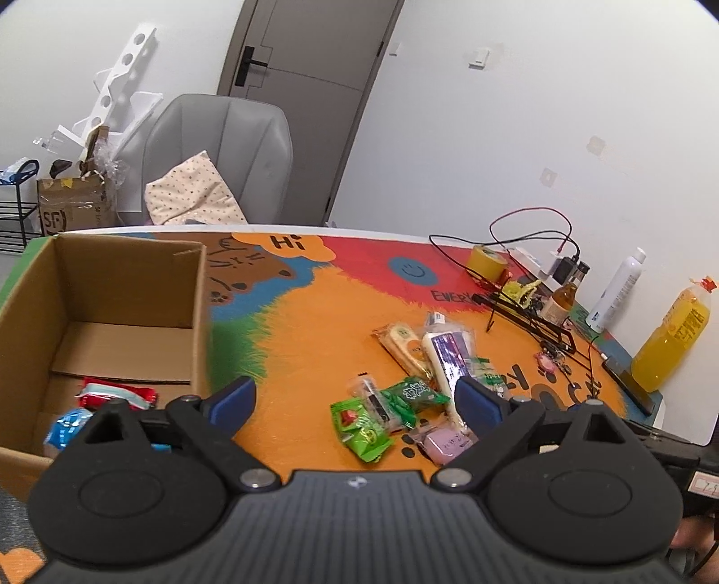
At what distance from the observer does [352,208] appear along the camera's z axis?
2.001m

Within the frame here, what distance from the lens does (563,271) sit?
0.753 metres

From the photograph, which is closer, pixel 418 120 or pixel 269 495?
pixel 269 495

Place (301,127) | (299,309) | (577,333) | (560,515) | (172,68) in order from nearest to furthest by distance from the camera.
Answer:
1. (560,515)
2. (299,309)
3. (577,333)
4. (172,68)
5. (301,127)

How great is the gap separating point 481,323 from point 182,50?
1.883 m

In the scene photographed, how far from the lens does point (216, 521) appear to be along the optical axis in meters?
0.045

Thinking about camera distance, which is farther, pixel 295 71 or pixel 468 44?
pixel 295 71

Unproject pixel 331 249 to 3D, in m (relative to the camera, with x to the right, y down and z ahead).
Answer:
(-0.042, -0.087, 0.570)

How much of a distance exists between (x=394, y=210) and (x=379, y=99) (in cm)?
73.9

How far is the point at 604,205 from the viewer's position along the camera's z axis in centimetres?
74.6

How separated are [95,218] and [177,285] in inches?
61.41

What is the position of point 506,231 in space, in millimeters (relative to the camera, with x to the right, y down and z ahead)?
(523, -243, 1072)

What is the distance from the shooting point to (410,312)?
483 mm

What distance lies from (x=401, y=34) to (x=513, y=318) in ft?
6.087

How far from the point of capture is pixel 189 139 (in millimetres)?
873

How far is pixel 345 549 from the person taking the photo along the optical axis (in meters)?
0.042

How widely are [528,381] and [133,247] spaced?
0.515 metres

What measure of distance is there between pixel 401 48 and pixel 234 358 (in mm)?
1963

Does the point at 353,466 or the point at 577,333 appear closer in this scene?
the point at 353,466

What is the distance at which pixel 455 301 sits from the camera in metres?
0.557

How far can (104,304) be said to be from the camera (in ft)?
0.859

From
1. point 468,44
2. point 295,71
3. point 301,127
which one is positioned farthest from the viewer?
point 301,127

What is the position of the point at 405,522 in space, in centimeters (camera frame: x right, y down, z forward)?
(0.8, 3.8, 4.8)
